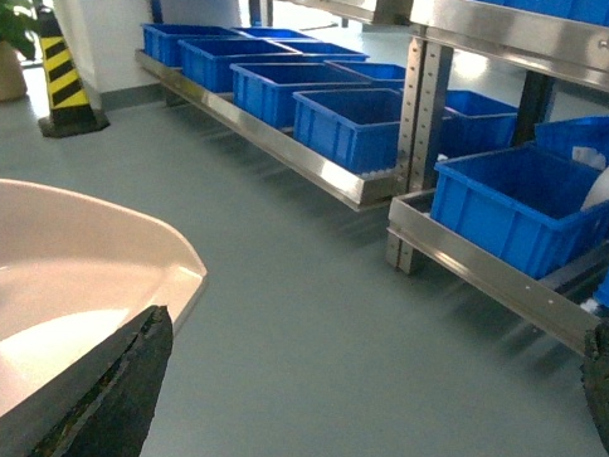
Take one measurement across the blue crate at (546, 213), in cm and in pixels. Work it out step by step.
Real span ~ 43.2 cm
Edges: (455, 160), (598, 244)
Apparent span = sqrt((598 - 455)**2 + (244 - 160)**2) = 166 px
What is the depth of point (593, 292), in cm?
121.9
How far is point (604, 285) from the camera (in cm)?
111.3
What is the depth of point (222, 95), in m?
2.220
